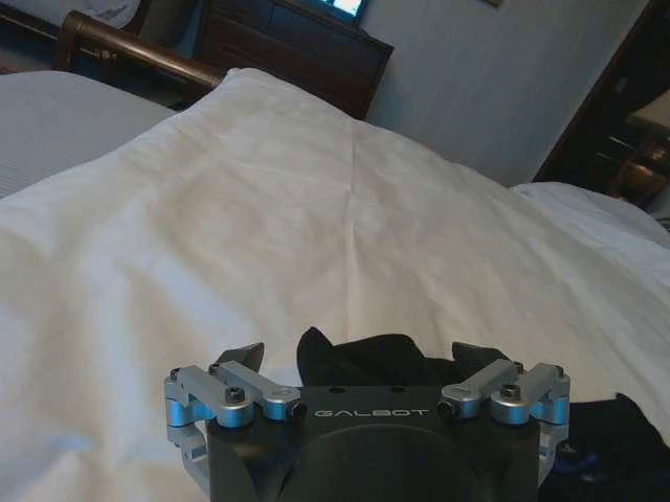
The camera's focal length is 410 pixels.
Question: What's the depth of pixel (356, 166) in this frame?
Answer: 0.723 m

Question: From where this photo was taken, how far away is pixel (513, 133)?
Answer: 3.269 m

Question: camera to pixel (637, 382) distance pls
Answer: 0.463 m

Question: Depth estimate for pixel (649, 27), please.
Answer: 2.807 m

